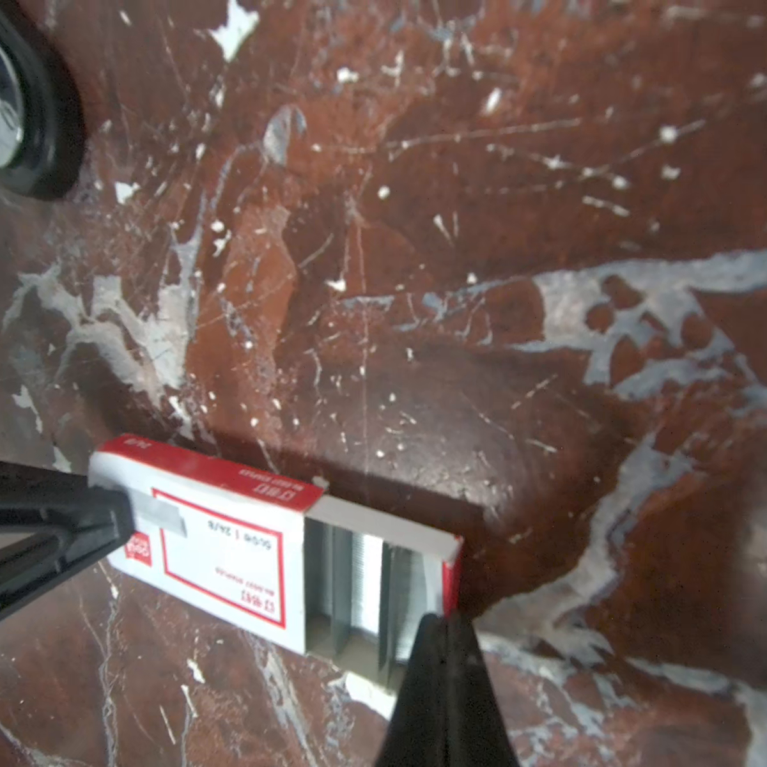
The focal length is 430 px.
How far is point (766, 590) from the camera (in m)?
0.078
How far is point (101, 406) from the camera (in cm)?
13.5
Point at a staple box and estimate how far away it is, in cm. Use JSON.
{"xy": [233, 557], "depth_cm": 11.0}
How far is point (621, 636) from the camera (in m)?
0.089
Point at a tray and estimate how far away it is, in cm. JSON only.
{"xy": [393, 528], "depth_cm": 9.4}
